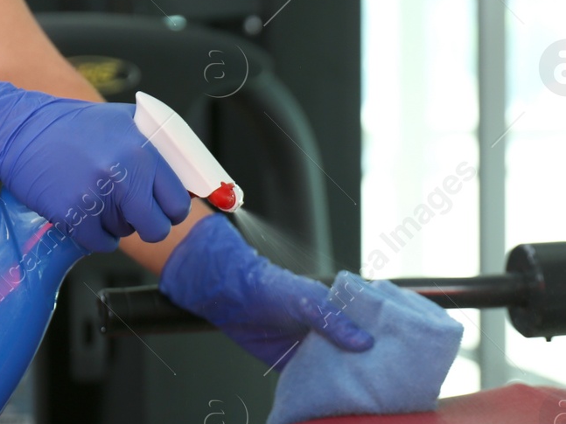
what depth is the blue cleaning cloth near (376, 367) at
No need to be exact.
109 cm.
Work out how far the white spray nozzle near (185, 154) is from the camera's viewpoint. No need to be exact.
94 cm.
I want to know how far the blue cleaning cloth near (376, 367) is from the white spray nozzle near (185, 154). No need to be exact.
21 cm.
